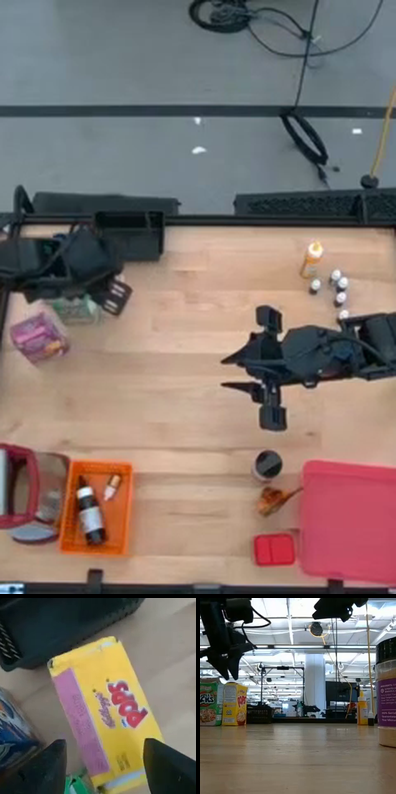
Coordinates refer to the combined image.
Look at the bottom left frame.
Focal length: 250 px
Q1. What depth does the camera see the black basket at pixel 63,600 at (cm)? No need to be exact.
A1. The black basket at pixel 63,600 sits about 27 cm away.

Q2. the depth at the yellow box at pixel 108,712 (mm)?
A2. Approximately 121 mm.

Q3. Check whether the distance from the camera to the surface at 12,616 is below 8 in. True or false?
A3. False.

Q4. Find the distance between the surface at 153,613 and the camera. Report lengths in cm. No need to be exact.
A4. It's roughly 27 cm from the lens.

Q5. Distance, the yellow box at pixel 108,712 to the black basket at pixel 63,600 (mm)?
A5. About 191 mm, straight-line.

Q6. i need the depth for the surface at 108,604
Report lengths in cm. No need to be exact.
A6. Maybe 27 cm.

